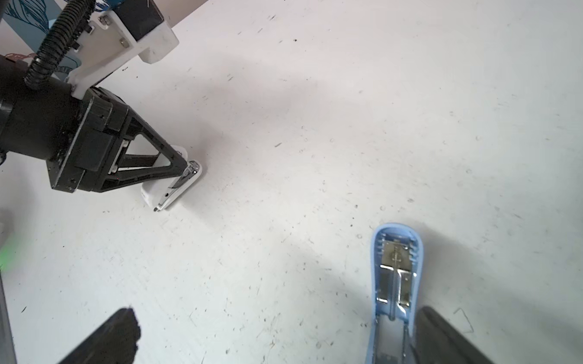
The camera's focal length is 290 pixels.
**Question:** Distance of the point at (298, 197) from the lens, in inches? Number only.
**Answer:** 10.4

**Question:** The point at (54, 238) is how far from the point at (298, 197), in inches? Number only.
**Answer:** 11.1

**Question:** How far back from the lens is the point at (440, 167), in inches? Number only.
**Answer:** 9.6

